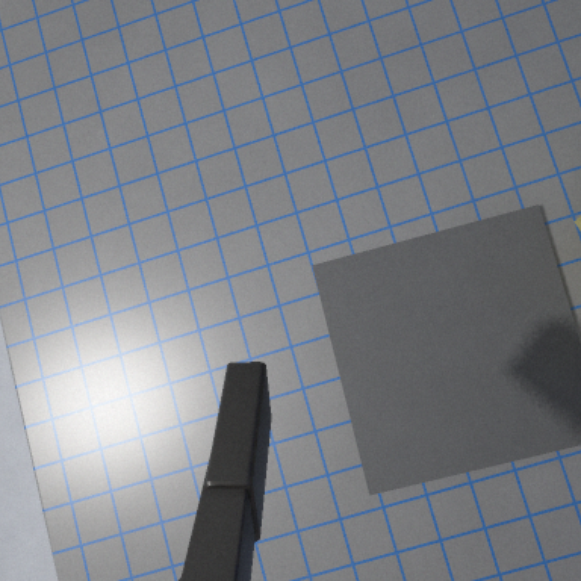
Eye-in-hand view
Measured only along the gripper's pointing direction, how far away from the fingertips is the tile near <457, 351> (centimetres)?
I'd say 7.5 cm.
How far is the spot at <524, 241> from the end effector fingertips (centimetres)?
About 11.3 cm from the spot at <524, 241>.
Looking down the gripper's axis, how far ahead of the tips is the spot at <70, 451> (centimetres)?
Looks like 6.3 cm.
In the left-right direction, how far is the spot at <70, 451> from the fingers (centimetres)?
Around 13.1 cm to the left.
